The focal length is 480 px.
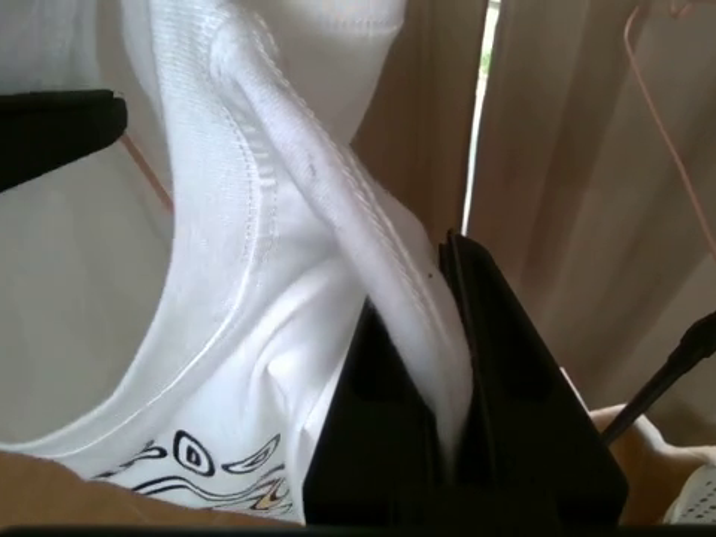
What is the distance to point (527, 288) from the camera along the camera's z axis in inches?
40.15

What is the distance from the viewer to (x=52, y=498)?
1224mm

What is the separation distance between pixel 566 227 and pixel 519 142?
175 millimetres

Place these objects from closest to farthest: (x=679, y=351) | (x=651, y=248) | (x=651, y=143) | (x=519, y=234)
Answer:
(x=679, y=351) < (x=651, y=143) < (x=651, y=248) < (x=519, y=234)

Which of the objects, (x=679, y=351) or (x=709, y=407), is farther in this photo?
(x=709, y=407)

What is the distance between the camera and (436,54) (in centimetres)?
73.0

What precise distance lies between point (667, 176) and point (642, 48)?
0.672ft

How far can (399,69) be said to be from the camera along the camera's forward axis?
0.80 m

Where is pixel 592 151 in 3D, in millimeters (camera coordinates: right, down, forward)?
(343, -170, 675)

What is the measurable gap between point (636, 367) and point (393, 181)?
0.64m

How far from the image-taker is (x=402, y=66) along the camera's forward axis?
2.600 feet

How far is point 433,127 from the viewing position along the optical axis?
2.764ft

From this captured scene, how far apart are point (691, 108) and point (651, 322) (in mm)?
436

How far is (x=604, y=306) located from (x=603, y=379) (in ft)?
0.81

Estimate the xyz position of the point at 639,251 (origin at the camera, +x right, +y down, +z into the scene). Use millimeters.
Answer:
(483, -29, 788)

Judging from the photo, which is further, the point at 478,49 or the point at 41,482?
the point at 41,482

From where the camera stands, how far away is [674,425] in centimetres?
110.4

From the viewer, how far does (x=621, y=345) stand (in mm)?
965

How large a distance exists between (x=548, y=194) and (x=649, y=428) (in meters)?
0.77

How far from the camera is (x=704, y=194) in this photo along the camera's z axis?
0.63 metres

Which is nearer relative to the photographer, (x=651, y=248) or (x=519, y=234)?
(x=651, y=248)

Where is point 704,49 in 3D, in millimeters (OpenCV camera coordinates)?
(392, -248, 510)

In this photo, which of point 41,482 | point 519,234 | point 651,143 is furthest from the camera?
point 41,482
